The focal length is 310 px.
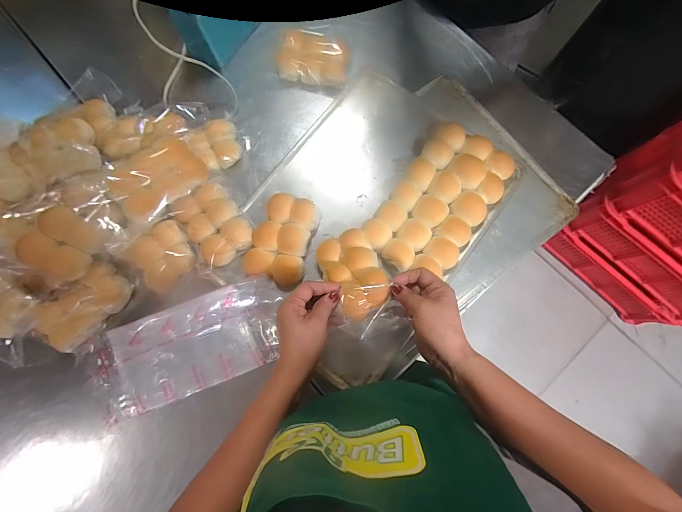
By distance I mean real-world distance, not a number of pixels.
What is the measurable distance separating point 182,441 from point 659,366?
58.35 inches

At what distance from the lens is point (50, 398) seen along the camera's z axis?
46.4cm

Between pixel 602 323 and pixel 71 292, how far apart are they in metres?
1.50

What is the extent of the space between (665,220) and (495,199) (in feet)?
2.06

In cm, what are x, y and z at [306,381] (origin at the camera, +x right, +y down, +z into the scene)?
(-3.8, 13.8, 34.2)

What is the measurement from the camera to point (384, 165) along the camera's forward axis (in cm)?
51.8

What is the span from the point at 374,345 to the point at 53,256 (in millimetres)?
476

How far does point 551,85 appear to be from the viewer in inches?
49.10

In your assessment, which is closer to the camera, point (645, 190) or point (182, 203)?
point (182, 203)

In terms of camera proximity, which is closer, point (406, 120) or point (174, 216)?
point (174, 216)

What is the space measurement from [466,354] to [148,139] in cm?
52.7

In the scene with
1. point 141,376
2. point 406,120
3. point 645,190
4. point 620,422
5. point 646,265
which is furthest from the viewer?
point 620,422

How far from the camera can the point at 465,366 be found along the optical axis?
1.075ft

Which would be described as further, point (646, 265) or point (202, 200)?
point (646, 265)

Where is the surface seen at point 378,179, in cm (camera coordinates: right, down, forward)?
(6.2, -12.6, 51.3)

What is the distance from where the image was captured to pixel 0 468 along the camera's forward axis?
0.44 m

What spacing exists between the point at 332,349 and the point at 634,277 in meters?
1.03

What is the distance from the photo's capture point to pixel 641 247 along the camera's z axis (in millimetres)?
863

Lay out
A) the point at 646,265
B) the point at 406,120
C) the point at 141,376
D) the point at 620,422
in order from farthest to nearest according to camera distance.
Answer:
the point at 620,422
the point at 646,265
the point at 406,120
the point at 141,376

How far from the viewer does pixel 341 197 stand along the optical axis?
1.658 ft

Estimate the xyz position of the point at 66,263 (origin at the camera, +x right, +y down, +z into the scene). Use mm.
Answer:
(-389, 10, 440)

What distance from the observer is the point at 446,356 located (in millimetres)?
335

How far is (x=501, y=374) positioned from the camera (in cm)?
32.4
